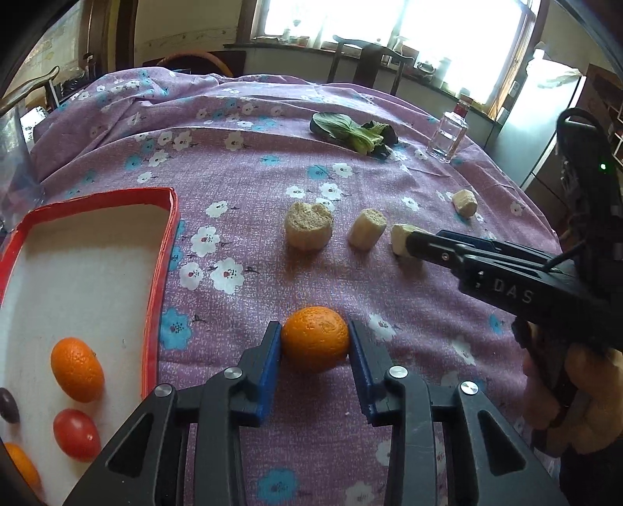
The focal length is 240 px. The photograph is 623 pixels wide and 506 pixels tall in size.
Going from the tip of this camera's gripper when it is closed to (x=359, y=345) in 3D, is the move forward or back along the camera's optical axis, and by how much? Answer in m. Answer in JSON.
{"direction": "back", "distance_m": 0.036}

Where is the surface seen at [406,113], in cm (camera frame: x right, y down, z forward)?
(22.3, -37.5, 47.0)

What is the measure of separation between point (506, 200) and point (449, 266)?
30.5cm

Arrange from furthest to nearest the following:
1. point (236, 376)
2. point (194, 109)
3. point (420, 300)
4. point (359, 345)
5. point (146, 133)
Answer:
point (194, 109) > point (146, 133) > point (420, 300) > point (359, 345) > point (236, 376)

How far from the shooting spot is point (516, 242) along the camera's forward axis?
0.868ft

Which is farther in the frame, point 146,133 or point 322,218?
point 146,133

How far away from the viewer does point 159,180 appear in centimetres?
19.2

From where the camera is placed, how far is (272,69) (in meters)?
1.07

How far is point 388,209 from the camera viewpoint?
22.5 cm

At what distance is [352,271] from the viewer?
0.561 ft

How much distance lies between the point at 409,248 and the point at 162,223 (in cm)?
18.7

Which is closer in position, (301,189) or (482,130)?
(301,189)

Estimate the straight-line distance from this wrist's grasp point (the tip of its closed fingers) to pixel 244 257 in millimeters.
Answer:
70

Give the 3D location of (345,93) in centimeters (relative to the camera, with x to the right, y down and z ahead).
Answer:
(7.8, -44.9, 50.3)

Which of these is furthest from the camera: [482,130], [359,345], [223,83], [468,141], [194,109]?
[482,130]

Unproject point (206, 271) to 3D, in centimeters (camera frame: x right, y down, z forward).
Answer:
(-7.2, 0.4, 14.8)

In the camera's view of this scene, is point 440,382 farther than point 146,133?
No

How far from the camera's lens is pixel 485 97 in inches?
41.87

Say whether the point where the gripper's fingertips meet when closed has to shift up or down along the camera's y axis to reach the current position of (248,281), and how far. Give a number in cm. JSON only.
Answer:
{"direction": "up", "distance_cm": 2.5}

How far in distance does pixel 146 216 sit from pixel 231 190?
0.08 m

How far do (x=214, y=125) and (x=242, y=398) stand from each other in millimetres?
344

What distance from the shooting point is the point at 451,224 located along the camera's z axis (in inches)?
9.65

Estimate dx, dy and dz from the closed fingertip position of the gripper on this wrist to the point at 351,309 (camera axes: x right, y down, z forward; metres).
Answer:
(0.023, -0.007, 0.020)

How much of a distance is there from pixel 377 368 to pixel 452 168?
0.41 m

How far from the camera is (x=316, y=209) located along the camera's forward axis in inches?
6.44

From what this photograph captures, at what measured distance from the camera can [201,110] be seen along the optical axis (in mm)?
287

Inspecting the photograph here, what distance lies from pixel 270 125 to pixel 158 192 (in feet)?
0.73
